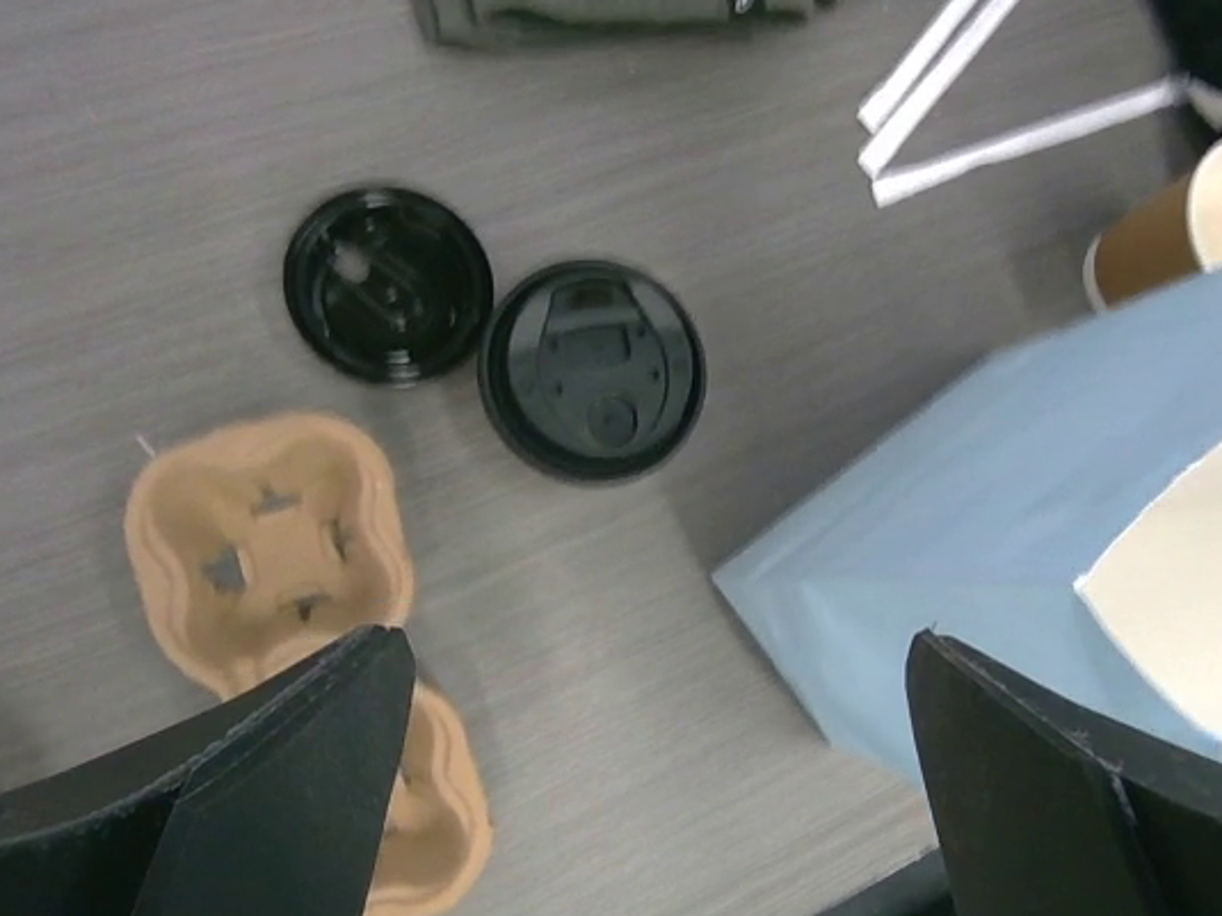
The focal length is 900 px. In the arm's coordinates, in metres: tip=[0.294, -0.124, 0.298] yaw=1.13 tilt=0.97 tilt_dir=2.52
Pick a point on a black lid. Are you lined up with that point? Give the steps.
Black lid: pixel (590, 366)
Spot straight below the gripper: (509, 616)
Gap right in the image ≈ 0.019 m
Gap up in the image ≈ 0.095 m
Image right, in the arm's axes = (cos(yaw), sin(yaw)) = (cos(1.13), sin(1.13)) = (0.427, 0.904)
Image up, in the arm's axes = (-sin(yaw), cos(yaw)) = (-0.904, 0.427)
Move = gap right · image right + gap up · image up = 0.019 · (0.427, 0.904) + 0.095 · (-0.904, 0.427) = (-0.078, 0.058) m
Goal = tip + move = (0.294, -0.124) + (-0.078, 0.058) = (0.216, -0.066) m
Length of the move = √((-0.078)² + 0.058²) = 0.097 m
Lined up (within 0.02 m)? 0.097 ≥ 0.02, so no
